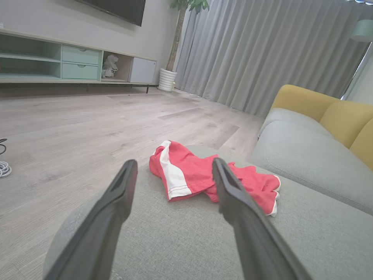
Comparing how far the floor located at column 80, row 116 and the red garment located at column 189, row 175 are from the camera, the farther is the floor.
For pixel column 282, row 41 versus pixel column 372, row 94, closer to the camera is pixel column 372, row 94.
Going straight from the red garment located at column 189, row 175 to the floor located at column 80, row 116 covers 1.42 metres.
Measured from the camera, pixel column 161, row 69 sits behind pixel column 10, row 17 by 2.13 metres.
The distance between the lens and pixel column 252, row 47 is 3.55 metres.
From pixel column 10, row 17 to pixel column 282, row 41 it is 3.69 metres.
